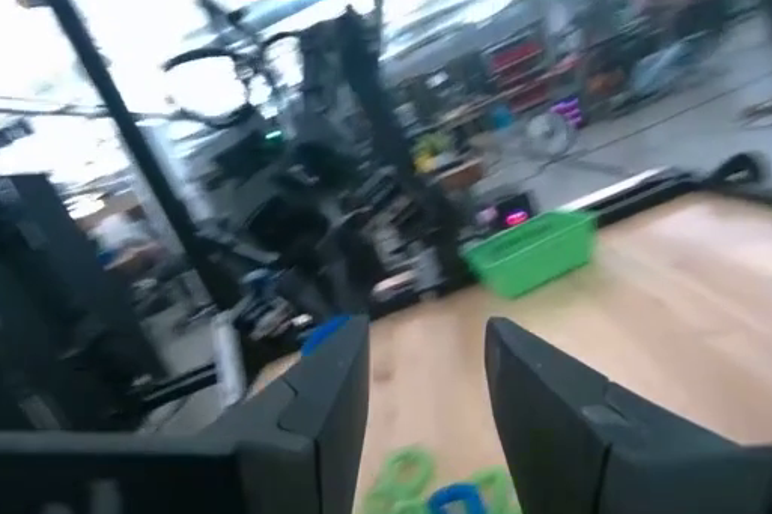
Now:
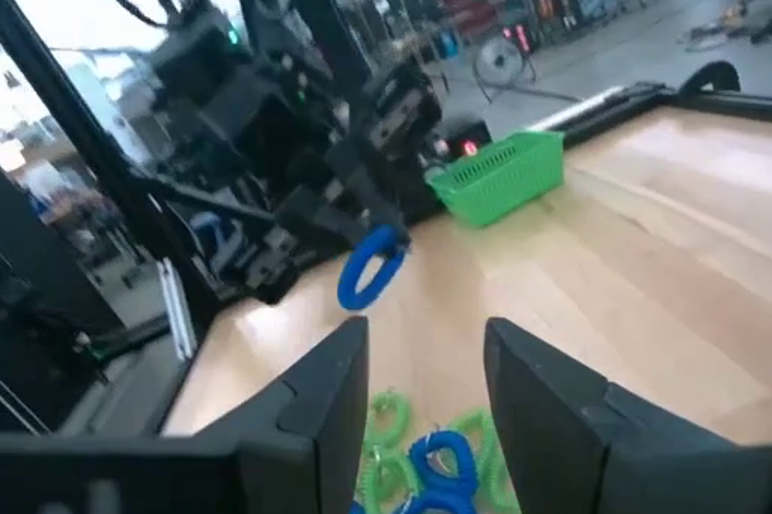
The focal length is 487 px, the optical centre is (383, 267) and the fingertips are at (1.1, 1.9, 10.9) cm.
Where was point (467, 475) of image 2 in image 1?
out of view
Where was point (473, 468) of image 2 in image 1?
out of view
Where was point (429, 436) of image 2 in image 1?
[447, 488]
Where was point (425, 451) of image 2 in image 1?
[442, 501]
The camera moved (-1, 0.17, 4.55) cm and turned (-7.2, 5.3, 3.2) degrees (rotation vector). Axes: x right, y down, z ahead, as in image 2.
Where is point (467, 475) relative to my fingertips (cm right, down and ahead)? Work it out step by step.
In image 1: out of view, so can't triangulate
Depth ≈ 28.1 cm
Right of the camera = (x - centre x) × depth / focal length = (467 - 383) × 28.1 / 487 = 4.8 cm
Down from the camera = (y - centre y) × depth / focal length = (475 - 267) × 28.1 / 487 = 12.0 cm
Offset = (right, down, depth) - fingertips = (4.8, 12.0, 28.1) - (1.1, 1.9, 10.9) = (3.7, 10.1, 17.2) cm
If I closed now, would that point be between the fingertips? no
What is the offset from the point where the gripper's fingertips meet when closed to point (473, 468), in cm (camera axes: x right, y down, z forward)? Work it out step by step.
In image 1: out of view, so can't triangulate
Depth ≈ 28.4 cm
Right of the camera = (x - centre x) × depth / focal length = (473 - 383) × 28.4 / 487 = 5.2 cm
Down from the camera = (y - centre y) × depth / focal length = (468 - 267) × 28.4 / 487 = 11.7 cm
Offset = (right, down, depth) - fingertips = (5.2, 11.7, 28.4) - (1.1, 1.9, 10.9) = (4.1, 9.8, 17.5) cm
If I closed now, would that point be between the fingertips? no
